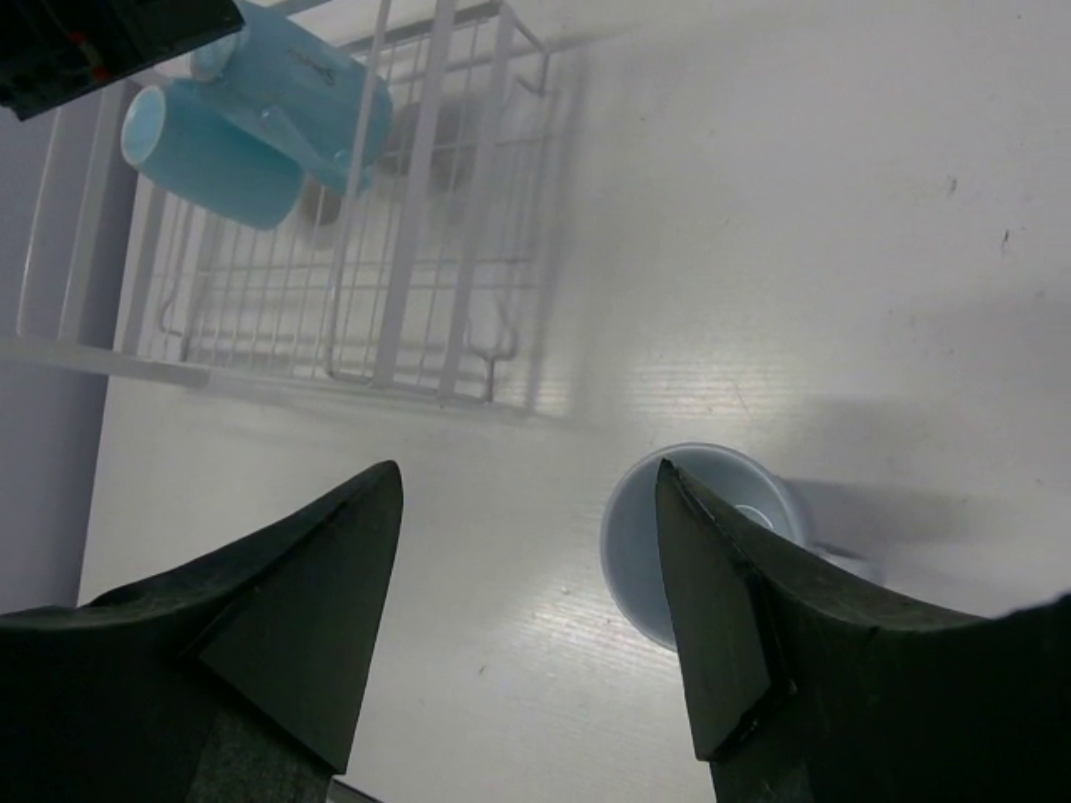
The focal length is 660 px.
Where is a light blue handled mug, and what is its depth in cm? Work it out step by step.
Pixel: (288, 87)
Opposite edges: (258, 138), (322, 41)
Span in pixels = sqrt((322 - 258)**2 + (138 - 41)**2) = 116 px
True span ~ 7.4 cm
Depth = focal length * true span / span in pixels = 660 * 7.4 / 116 = 42.1 cm
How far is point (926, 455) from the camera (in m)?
0.310
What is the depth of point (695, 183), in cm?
38.9
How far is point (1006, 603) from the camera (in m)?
0.287
